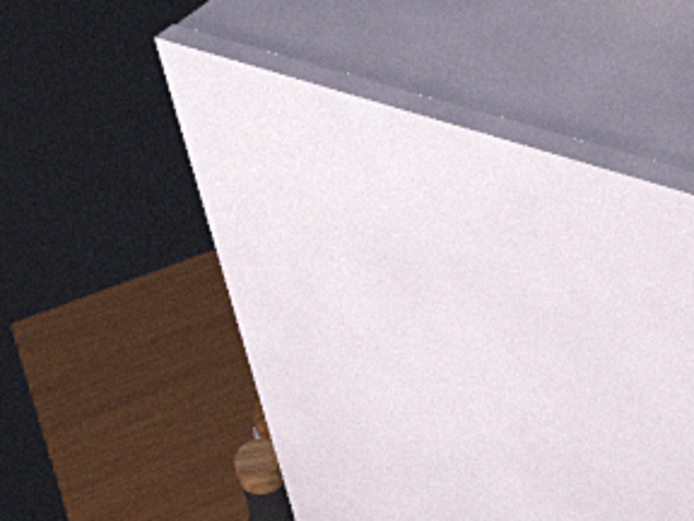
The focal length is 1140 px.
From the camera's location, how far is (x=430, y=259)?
0.400m

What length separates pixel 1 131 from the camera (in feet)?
8.608

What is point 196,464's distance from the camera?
3.293 feet

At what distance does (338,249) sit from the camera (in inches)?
16.87

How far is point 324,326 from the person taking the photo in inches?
18.45

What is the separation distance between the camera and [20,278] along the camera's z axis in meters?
2.237
